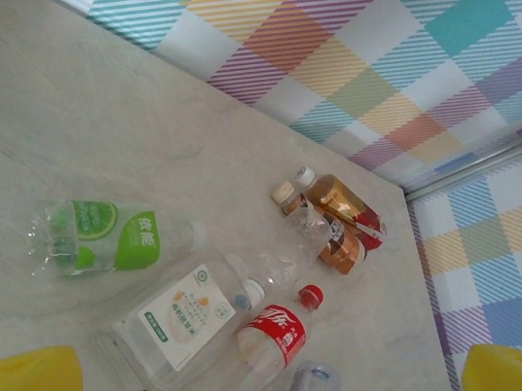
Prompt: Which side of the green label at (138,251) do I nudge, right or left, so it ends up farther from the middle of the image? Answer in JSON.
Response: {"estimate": "right"}

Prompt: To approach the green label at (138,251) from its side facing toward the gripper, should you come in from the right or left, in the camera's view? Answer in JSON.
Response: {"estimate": "right"}

